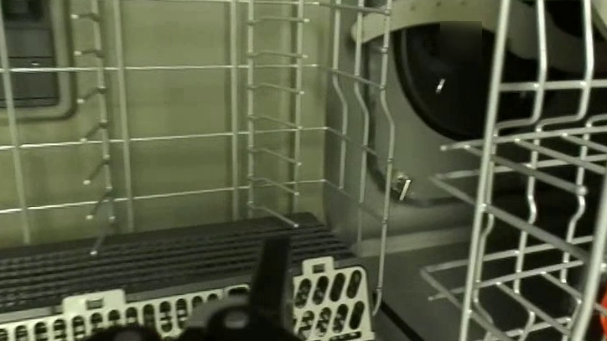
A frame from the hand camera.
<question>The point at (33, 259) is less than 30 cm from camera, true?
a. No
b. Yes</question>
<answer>a.</answer>
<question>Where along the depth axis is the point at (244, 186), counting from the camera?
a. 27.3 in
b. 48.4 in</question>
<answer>a.</answer>
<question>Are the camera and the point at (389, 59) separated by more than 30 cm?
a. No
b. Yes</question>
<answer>b.</answer>
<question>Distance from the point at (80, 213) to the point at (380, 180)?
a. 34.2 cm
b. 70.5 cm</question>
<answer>a.</answer>
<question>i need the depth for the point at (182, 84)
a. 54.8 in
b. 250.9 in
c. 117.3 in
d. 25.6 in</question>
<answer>d.</answer>
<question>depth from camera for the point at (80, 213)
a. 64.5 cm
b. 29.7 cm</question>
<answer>a.</answer>
